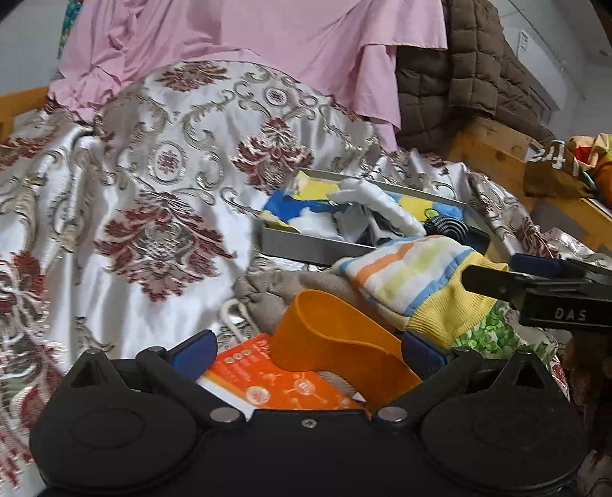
Of the orange cup located at [337, 344] and the beige cloth located at [268, 294], the camera is closer to the orange cup.
Between the grey tray located at [306, 247] and the yellow striped sock located at [413, 279], the greater distance from the camera belongs to the grey tray.
Depth-wise, of the spot at [128, 224] and the orange box located at [275, 382], the nearer is the orange box located at [275, 382].
